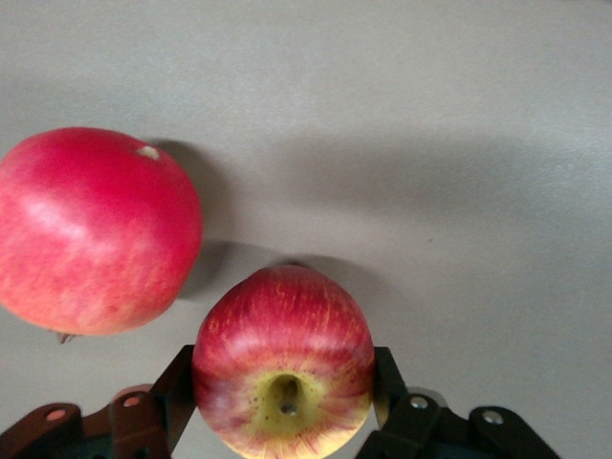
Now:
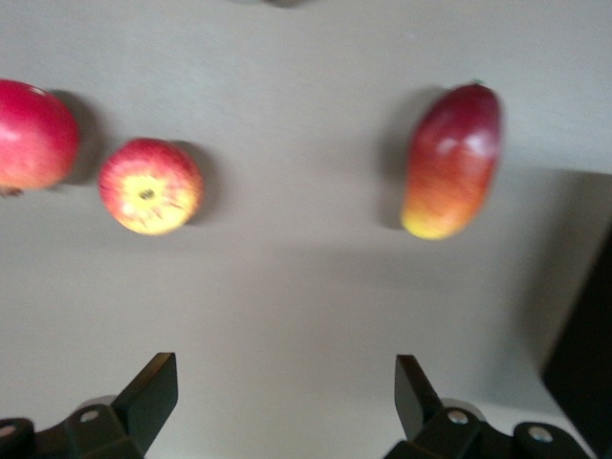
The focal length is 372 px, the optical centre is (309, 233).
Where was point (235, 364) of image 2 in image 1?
out of view
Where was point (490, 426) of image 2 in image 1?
on the gripper
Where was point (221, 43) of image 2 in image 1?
[492, 72]
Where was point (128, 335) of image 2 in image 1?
out of view
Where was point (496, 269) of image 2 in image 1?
out of view
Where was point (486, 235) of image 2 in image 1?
out of view
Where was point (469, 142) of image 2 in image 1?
out of view
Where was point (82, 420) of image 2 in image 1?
on the gripper
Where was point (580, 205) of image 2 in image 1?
out of view
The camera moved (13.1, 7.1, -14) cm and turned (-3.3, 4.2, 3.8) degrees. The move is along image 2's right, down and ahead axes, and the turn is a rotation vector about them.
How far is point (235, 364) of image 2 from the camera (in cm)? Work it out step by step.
Match in image 1: out of view, so can't triangulate
Estimated depth ~ 38.1 cm
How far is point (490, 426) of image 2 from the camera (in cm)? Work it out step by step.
Match in image 1: it moves with the camera, so can't triangulate
Estimated depth ~ 10.6 cm
